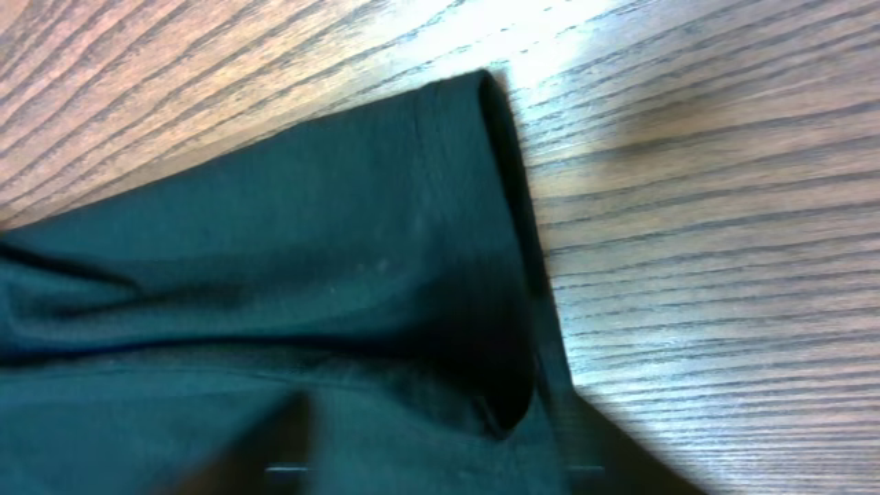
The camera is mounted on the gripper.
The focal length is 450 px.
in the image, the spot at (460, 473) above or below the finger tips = below
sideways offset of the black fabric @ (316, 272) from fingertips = 1.7 inches to the left
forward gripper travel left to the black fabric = 2.9 inches
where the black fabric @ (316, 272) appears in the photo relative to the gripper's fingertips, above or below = above
